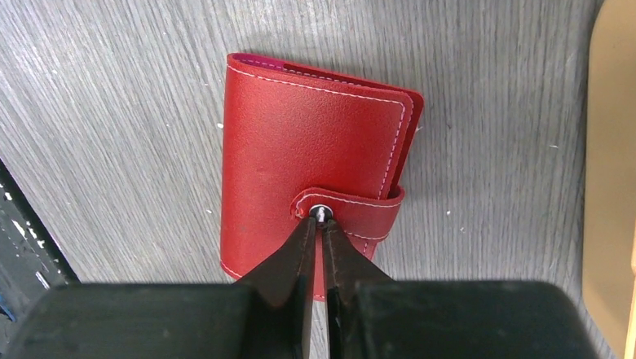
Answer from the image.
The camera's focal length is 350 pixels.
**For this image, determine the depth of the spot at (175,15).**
14.0 cm

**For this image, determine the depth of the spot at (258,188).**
14.5 cm

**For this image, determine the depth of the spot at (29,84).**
16.4 cm

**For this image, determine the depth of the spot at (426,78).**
13.7 cm

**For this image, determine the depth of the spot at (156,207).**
18.8 cm

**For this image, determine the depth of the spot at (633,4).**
9.6 cm

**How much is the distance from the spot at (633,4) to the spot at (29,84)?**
23.1 cm

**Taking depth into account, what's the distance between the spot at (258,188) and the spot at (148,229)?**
9.0 cm

